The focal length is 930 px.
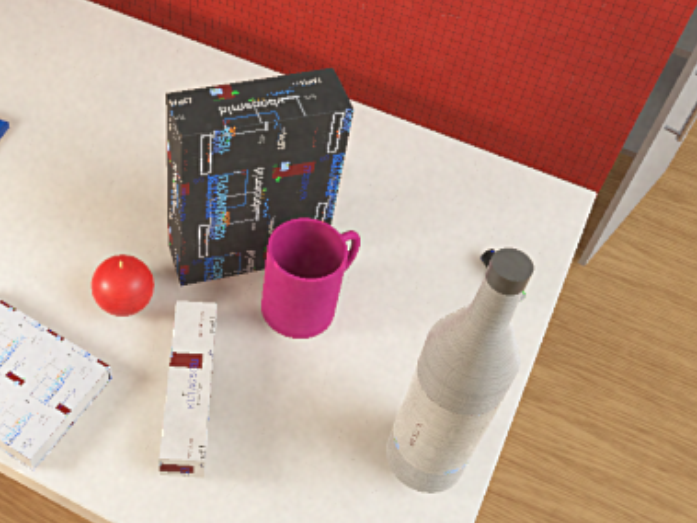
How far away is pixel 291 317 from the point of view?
94.6cm

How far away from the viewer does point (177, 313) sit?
0.928 metres

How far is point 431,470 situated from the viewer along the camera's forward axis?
855 millimetres

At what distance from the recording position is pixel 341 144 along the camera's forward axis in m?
0.904

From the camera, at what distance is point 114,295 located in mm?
916

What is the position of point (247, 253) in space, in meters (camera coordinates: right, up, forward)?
(-0.108, 0.009, 0.988)

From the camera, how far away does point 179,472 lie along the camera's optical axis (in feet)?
2.802

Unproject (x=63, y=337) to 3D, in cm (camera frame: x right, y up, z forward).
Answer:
(-28.4, -7.6, 90.5)

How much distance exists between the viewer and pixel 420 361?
0.783 metres

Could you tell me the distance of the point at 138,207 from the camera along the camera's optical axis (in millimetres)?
1053

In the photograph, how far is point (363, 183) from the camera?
112.4 cm
